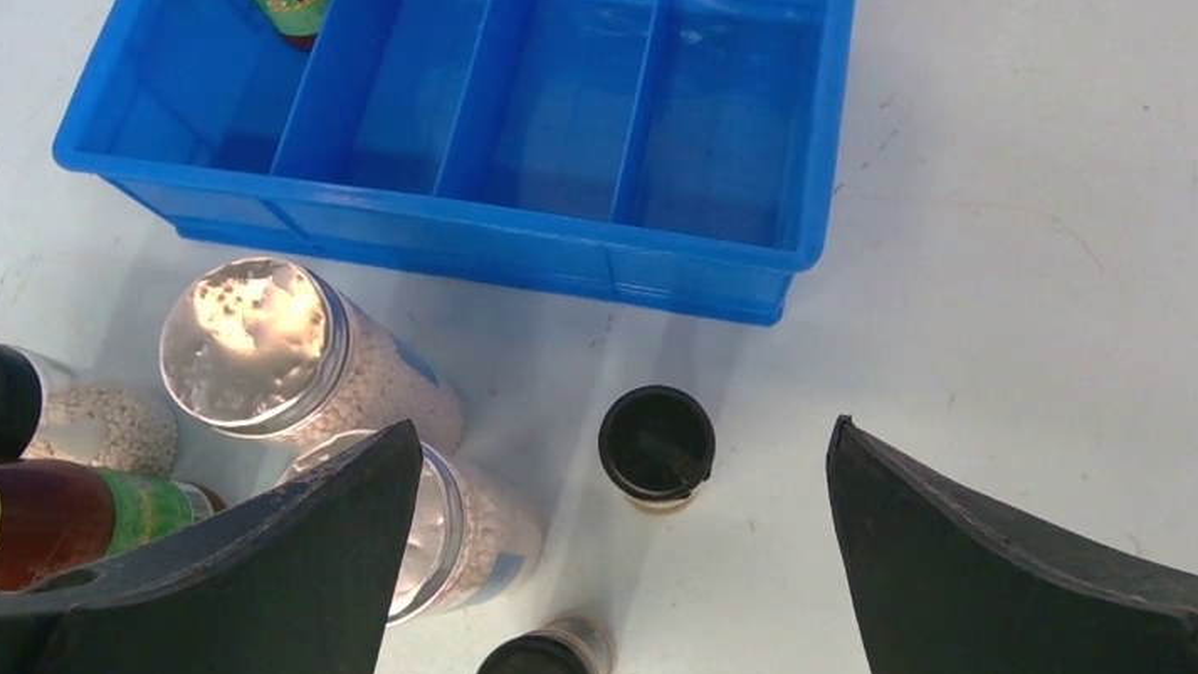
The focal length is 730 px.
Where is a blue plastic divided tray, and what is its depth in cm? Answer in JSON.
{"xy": [550, 121], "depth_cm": 40.6}
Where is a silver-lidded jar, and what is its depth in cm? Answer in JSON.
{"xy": [288, 370], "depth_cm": 22.2}
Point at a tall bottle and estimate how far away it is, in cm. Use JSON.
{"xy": [15, 521], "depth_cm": 24.4}
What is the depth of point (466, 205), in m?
0.30
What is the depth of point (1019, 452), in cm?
34.7
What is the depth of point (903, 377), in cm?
36.0
